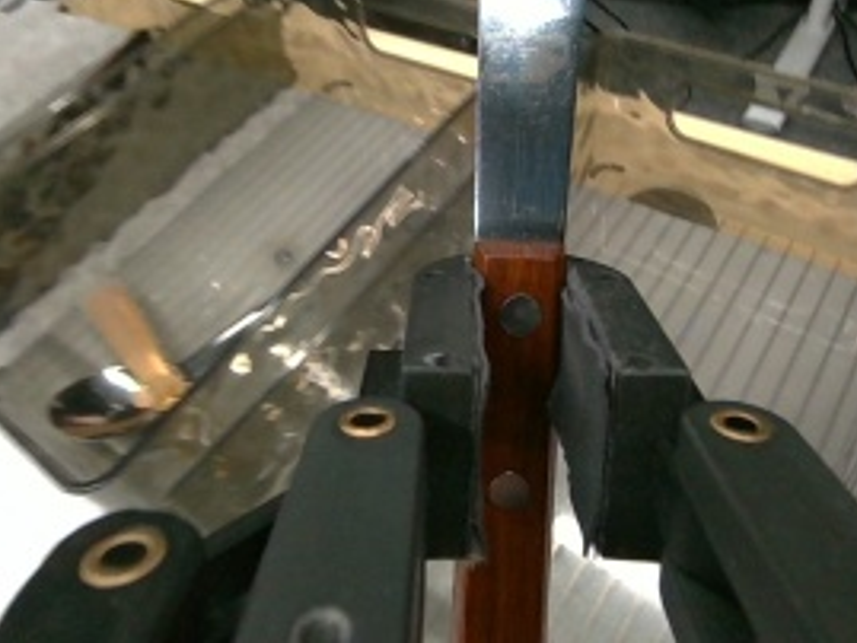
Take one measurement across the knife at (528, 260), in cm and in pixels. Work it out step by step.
Real size ~ 1.3 cm
Endpoints: (472, 259), (564, 262)
Size in pixels = sqrt((564 - 472)**2 + (262 - 259)**2) = 92 px
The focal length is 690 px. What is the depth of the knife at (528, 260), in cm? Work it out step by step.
Depth = focal length * real size / size in pixels = 690 * 1.3 / 92 = 9.8 cm
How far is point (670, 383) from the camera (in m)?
0.073
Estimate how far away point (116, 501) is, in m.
0.196
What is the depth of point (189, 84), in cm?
34.6
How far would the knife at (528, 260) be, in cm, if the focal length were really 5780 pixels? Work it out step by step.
Depth = focal length * real size / size in pixels = 5780 * 1.3 / 92 = 81.7 cm
